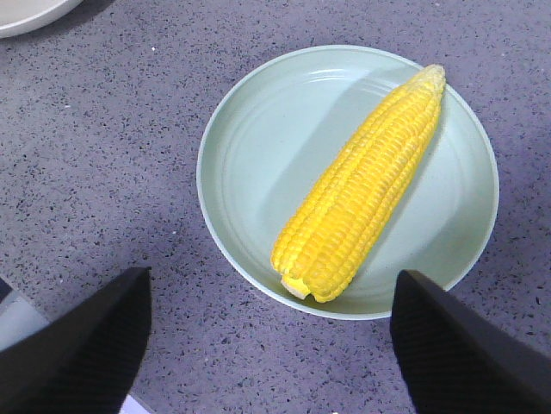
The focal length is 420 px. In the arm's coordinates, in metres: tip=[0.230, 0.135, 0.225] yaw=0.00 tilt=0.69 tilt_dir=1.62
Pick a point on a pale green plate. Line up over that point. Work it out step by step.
Pale green plate: pixel (258, 164)
Where the gripper would land: (280, 316)
Error right in the image ≈ -0.017 m
Error up in the image ≈ 0.105 m
Image right, in the arm's axes = (cos(yaw), sin(yaw)) = (cos(0.00), sin(0.00)) = (1.000, 0.000)
Image up, in the arm's axes = (-sin(yaw), cos(yaw)) = (0.000, 1.000)
Move = error right * image right + error up * image up = -0.017 * (1.000, 0.000) + 0.105 * (0.000, 1.000) = (-0.017, 0.105) m
Goal = tip + move = (0.230, 0.135) + (-0.017, 0.105) = (0.213, 0.240) m
Length of the move = sqrt((-0.017)^2 + 0.105^2) = 0.106 m
Lined up already (within 0.02 m)? 0.106 >= 0.02, so no
